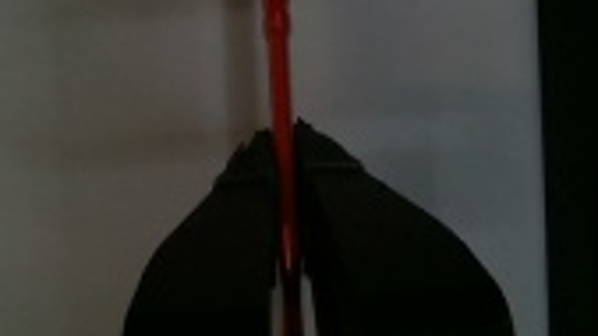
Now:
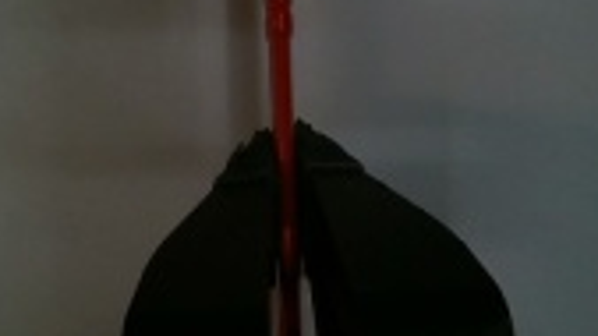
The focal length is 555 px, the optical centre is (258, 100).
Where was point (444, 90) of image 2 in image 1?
[340, 98]
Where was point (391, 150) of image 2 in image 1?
hidden
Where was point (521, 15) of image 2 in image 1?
[409, 21]
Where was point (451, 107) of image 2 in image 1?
[348, 114]
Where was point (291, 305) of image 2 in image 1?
on the gripper
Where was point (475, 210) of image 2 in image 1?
hidden
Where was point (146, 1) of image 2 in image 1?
[56, 37]
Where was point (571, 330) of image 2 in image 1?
hidden
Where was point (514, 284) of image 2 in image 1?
hidden
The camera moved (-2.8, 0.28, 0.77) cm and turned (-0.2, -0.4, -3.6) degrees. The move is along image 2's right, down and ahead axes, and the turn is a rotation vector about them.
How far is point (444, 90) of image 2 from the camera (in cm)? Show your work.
In image 1: (340, 98)
Lens distortion: small
With the camera's turn undone = (340, 98) rotated by (0.2, 0.4, 3.6) degrees = (344, 101)
Disparity in x = 344 - 444 = -100 px
Pixels from centre = 344 - 258 = 86 px
Depth = (focal length × move right - pixels from centre × move ahead) / disparity = (555 × (-2.8) - 86 × 0.77) / (-100) = (-1554 - 66.22) / (-100) = -1620.22 / (-100) = 16.2 cm
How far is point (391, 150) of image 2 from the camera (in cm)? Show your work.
In image 1: hidden, so can't triangulate
Estimated depth ≈ 16.4 cm
